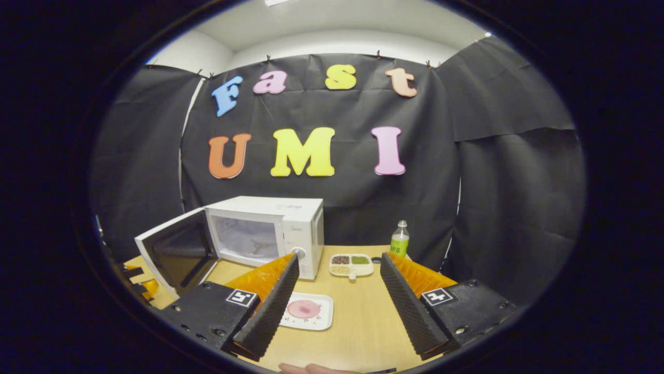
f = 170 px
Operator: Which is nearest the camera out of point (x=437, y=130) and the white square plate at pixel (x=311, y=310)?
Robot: the white square plate at pixel (x=311, y=310)
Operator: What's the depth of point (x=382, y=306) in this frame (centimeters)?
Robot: 35.7 centimeters
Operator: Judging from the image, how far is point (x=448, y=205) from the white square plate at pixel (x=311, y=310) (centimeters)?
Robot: 93.2 centimeters
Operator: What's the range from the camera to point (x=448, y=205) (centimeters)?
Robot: 81.8 centimeters
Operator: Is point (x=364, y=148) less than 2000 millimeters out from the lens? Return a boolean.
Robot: true
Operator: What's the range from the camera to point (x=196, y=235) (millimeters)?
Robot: 441 millimeters
